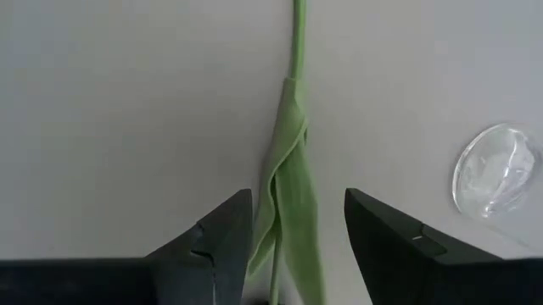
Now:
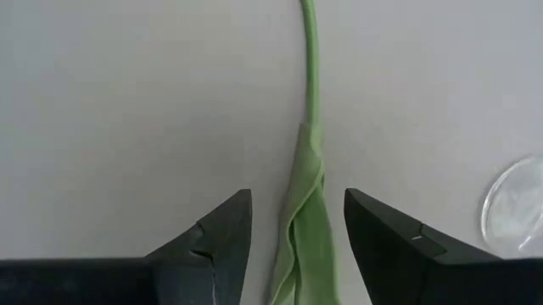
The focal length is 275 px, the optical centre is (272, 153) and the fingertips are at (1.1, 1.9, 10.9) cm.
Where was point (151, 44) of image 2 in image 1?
out of view
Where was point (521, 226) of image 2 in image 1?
[487, 189]
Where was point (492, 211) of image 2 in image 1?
[462, 174]
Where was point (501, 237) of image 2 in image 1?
[469, 199]
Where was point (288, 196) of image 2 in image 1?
[271, 150]
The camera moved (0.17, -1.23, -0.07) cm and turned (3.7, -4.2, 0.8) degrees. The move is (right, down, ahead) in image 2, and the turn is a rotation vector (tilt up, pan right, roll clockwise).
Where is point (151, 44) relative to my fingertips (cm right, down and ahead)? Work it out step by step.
Match in image 1: out of view, so can't triangulate
Depth ~ 11.9 cm
Right of the camera = (x - centre x) * depth / focal length = (151 - 272) * 11.9 / 275 = -5.2 cm
Down from the camera = (y - centre y) * depth / focal length = (44 - 153) * 11.9 / 275 = -4.7 cm
From the fingertips = (right, down, depth) - fingertips = (-5.2, -4.7, 11.9) - (1.1, 1.9, 10.9) = (-6.3, -6.6, 1.0) cm
Would the fingertips close on that exact spot? no
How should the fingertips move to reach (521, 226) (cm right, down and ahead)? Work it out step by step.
Match in image 1: (487, 189)
Lens distortion: small
With the camera's turn undone = (487, 189) rotated by (-3.7, 4.2, -0.8) degrees = (525, 207)
Shift in y = 207 - 226 = -19 px
Pixels from centre = 207 - 153 = 54 px
Depth = (focal length * move down - pixels from centre * move ahead) / shift = (275 * (-1.23) - 54 * (-0.07)) / (-19) = (-338.25 - (-3.78)) / (-19) = -334.47 / (-19) = 17.6 cm
Right of the camera ~ 16.1 cm
Down from the camera ~ 4.7 cm
From the fingertips = (right, down, depth) - fingertips = (16.1, 4.7, 17.6) - (1.1, 1.9, 10.9) = (15.0, 2.8, 6.7) cm
Would the fingertips close on that exact spot? no
